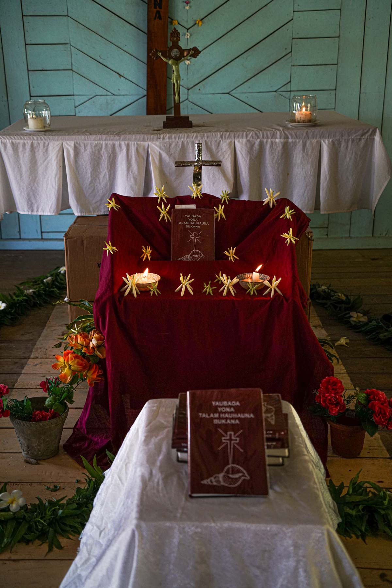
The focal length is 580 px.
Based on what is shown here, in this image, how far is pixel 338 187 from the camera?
315 centimetres

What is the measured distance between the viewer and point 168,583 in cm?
106

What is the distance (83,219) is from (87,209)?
40 cm

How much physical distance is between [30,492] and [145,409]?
29.7 inches

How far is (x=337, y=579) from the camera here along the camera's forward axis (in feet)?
3.43

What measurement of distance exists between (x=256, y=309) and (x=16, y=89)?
3.19m

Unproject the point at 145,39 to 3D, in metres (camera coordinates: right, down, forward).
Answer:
(-0.36, -1.78, 4.05)

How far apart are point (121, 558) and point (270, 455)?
0.34 metres

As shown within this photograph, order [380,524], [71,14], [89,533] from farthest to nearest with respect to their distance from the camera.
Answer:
[71,14] > [380,524] > [89,533]

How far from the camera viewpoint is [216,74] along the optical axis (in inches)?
162

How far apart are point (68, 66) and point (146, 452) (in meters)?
3.60

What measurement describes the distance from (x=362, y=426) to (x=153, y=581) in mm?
1080

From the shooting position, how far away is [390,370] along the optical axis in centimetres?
266

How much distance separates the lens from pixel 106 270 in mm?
1943

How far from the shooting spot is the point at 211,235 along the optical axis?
2.13m

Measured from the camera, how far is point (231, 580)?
41.7 inches

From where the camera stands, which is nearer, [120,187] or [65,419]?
[65,419]

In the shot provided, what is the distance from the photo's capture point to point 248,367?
1.86 m

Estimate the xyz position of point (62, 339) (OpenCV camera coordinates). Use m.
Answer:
(-0.62, 0.21, 2.71)

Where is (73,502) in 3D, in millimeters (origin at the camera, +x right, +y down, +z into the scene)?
(-376, 640, 1770)

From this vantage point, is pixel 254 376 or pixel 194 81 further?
pixel 194 81

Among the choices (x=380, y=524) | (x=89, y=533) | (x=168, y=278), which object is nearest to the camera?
(x=89, y=533)
